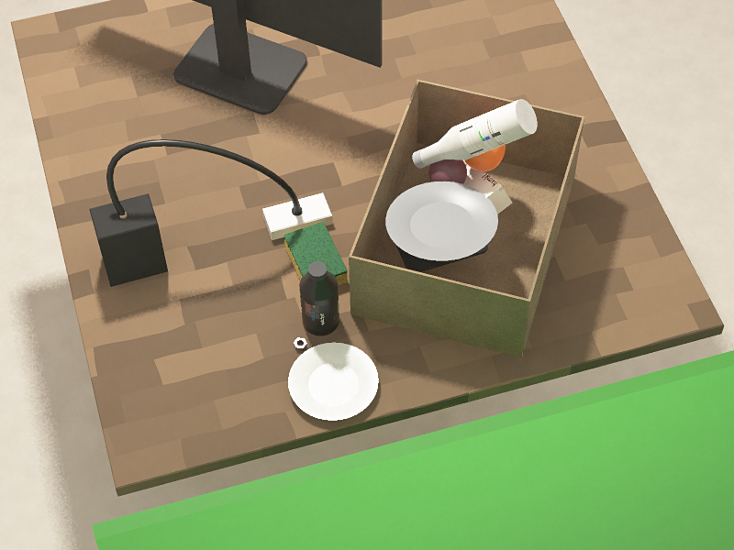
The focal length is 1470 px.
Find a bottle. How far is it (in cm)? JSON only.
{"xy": [481, 134], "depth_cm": 242.7}
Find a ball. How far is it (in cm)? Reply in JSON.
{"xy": [448, 170], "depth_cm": 252.0}
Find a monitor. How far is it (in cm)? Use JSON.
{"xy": [270, 63], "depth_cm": 282.9}
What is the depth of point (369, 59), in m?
2.63
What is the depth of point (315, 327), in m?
2.47
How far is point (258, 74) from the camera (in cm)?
281.3
